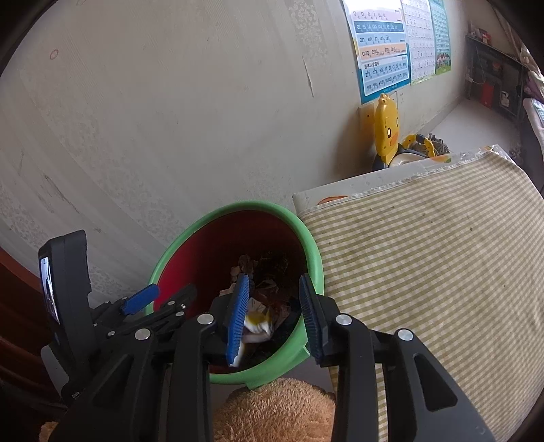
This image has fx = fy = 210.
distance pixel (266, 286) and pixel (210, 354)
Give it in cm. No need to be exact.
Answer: 31
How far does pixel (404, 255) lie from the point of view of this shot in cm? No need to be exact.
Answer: 21
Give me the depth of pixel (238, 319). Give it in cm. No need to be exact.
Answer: 8
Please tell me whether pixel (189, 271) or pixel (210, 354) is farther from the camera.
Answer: pixel (189, 271)
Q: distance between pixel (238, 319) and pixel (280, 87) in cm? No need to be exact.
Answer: 46
